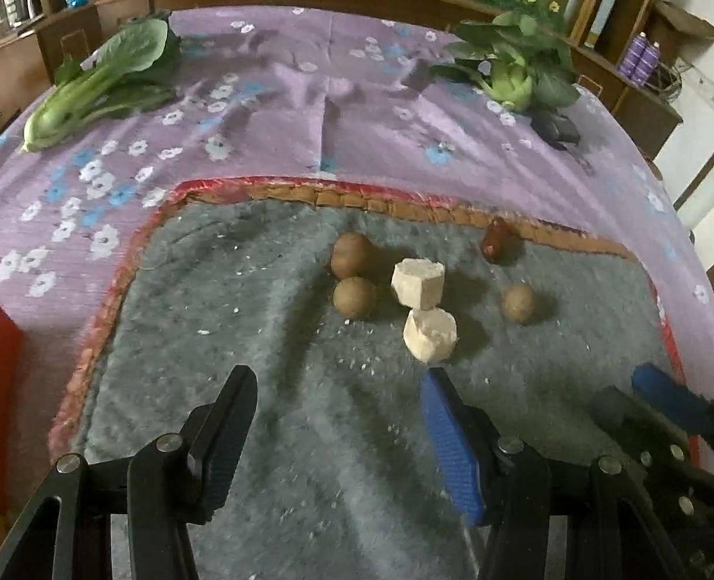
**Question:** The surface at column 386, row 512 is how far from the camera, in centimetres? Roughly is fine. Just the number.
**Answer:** 13

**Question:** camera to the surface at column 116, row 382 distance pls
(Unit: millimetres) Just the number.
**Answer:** 142

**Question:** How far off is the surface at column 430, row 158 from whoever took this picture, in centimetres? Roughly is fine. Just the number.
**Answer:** 26

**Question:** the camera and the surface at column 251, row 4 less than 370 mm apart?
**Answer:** No

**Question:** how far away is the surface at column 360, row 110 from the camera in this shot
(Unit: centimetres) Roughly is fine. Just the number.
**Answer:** 30

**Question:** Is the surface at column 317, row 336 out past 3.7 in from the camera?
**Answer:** Yes

